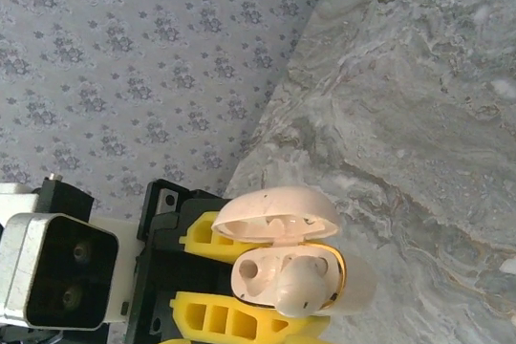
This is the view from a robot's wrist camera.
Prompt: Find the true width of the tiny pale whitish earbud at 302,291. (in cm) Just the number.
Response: 1.6

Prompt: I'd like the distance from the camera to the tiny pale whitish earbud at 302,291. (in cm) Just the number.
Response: 11.2

